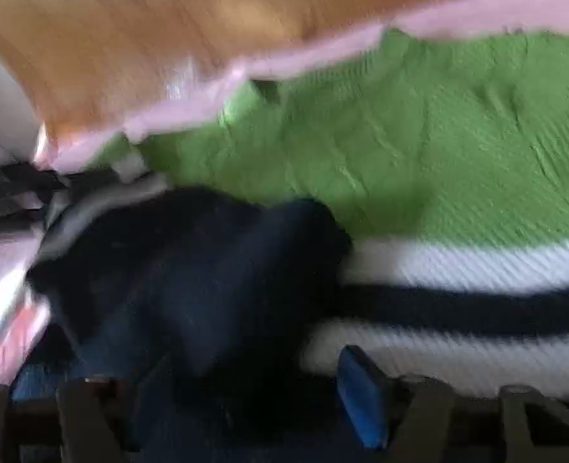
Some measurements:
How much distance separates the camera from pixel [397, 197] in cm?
23.6 cm
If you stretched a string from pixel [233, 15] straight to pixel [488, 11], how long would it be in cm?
24.3 cm
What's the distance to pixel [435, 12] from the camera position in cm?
34.1 cm
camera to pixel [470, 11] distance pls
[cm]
31.6 cm
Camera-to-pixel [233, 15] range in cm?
43.7 cm
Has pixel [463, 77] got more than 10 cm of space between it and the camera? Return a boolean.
True
